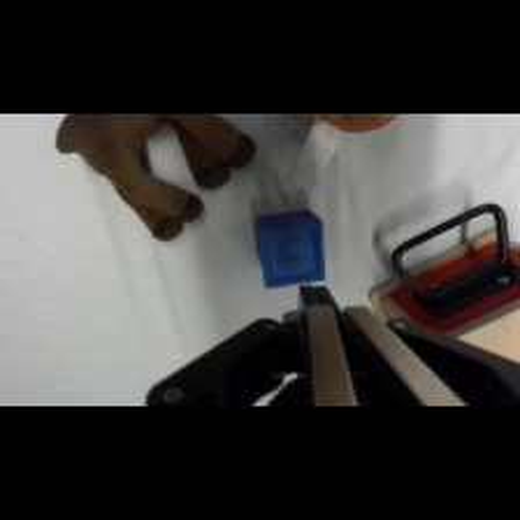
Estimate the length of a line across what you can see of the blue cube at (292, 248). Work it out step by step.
Actual size ≈ 5.5 cm
Edge pixels: (259, 253), (321, 244)
Apparent size = √((321 - 259)² + (253 - 244)²) = 63 px
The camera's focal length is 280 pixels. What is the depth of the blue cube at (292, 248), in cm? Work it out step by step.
Depth = focal length · actual size / apparent size = 280 · 5.5 / 63 = 24.4 cm
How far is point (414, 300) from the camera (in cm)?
28.3
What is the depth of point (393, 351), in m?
0.086
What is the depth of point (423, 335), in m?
0.100
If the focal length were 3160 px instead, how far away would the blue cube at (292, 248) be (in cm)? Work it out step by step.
Depth = focal length · actual size / apparent size = 3160 · 5.5 / 63 = 275.9 cm
